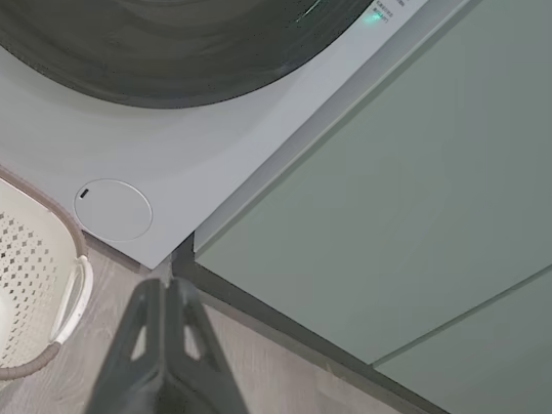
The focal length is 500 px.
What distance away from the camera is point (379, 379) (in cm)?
108.2

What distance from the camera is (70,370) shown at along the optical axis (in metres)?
0.592

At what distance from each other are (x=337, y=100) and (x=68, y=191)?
0.384 metres

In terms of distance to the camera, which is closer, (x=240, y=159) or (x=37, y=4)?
(x=37, y=4)

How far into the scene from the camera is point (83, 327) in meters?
0.650

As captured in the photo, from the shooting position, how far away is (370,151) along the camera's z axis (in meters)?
0.674

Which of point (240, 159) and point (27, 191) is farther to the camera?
point (240, 159)

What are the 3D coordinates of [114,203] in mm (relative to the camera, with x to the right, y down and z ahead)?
(-233, -6, 703)

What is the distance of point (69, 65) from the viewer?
0.529 meters

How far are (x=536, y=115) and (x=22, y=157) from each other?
64.9cm

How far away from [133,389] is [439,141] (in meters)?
0.646

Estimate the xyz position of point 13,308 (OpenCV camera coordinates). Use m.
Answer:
(-0.316, 0.123, 0.561)

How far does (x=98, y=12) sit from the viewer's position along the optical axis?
0.508 meters

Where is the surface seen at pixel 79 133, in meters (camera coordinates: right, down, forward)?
(-0.255, -0.097, 0.628)

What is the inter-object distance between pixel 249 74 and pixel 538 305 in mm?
640

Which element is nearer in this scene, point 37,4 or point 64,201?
point 37,4

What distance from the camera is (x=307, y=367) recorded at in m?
0.990

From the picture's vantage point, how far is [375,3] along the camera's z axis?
1.810ft

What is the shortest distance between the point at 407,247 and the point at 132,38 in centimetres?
49.2

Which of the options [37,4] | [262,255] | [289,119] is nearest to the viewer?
[37,4]

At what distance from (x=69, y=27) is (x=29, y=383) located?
406 mm

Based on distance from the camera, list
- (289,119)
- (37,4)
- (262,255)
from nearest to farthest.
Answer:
1. (37,4)
2. (289,119)
3. (262,255)

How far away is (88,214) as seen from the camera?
0.714m
